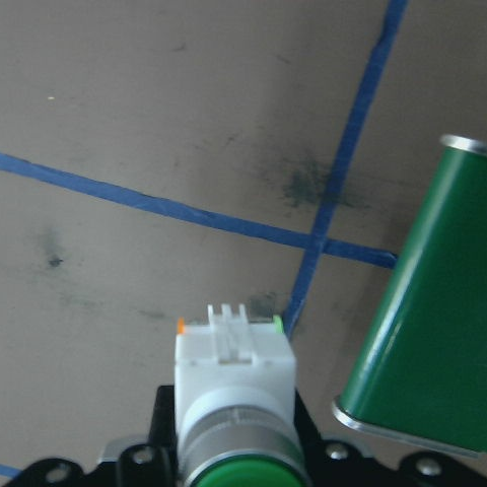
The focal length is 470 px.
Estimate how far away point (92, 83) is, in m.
0.29
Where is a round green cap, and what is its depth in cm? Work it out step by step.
Position in the image: (240, 472)
Endpoints: (205, 472), (291, 472)
Size in the image = 291 - 205 = 86 px
Physical size ≈ 1.9 cm
Distance = focal length * physical size / size in the image = 470 * 1.9 / 86 = 10.4 cm
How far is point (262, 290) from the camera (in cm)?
31.6
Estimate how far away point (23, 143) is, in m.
0.30
